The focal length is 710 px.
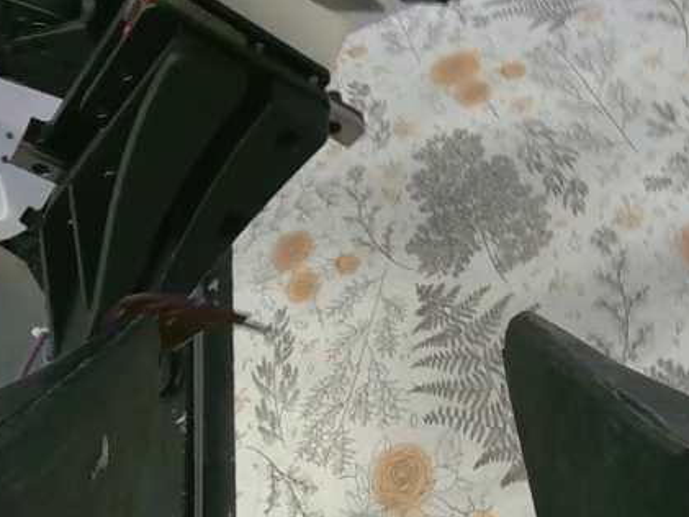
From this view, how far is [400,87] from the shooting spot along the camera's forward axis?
64.3cm

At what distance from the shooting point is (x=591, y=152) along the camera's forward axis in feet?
1.693

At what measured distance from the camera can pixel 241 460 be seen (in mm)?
485

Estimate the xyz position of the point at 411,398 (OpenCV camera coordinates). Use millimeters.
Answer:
(43, 90, 460)

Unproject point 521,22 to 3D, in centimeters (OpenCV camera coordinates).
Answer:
(15.9, -21.3, 63.0)

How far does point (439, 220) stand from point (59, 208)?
13.50 inches

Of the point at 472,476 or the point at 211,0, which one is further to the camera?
the point at 472,476

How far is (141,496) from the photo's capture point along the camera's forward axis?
50.0cm

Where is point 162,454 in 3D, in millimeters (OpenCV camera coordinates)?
(-131, 141, 513)

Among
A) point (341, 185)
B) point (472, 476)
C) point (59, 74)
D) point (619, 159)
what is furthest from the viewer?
point (341, 185)

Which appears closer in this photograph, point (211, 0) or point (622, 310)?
point (211, 0)

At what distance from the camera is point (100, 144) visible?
21.7cm

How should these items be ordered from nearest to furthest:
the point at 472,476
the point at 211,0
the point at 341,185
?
the point at 211,0 → the point at 472,476 → the point at 341,185

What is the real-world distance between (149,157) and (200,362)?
374 mm

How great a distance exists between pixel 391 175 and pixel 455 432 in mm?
229

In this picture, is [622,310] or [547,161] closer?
[622,310]

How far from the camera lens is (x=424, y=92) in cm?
62.5

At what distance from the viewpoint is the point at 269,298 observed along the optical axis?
56.0 centimetres

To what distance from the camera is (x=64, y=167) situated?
0.240 metres

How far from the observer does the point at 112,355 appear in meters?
0.117

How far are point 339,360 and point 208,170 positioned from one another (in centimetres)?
30.8

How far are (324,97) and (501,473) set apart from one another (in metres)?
0.282

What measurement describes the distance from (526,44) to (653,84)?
0.122m
